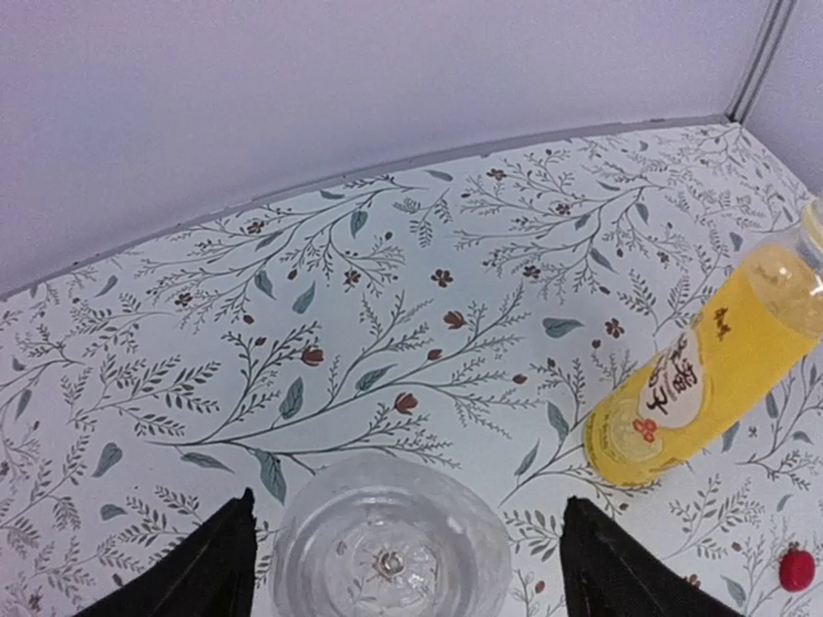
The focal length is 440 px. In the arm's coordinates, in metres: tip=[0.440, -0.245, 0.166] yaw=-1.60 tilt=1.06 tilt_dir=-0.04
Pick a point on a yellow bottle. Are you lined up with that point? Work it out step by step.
Yellow bottle: at (761, 321)
Spot straight below the gripper: (407, 554)
Error right in the image ≈ 0.128 m
Error up in the image ≈ 0.053 m
Image right, in the arm's axes = (cos(yaw), sin(yaw)) = (cos(-1.60), sin(-1.60)) = (-0.029, -1.000)
Image up, in the arm's axes = (-sin(yaw), cos(yaw)) = (1.000, -0.029)
Move = error right · image right + error up · image up = 0.128 · (-0.029, -1.000) + 0.053 · (1.000, -0.029) = (0.049, -0.130) m
Target = tip + move = (0.440, -0.245) + (0.049, -0.130) = (0.489, -0.375) m
Distance to move = √(0.049² + (-0.130)²) = 0.139 m
Lined up (within 0.02 m)? 0.139 ≥ 0.02, so no
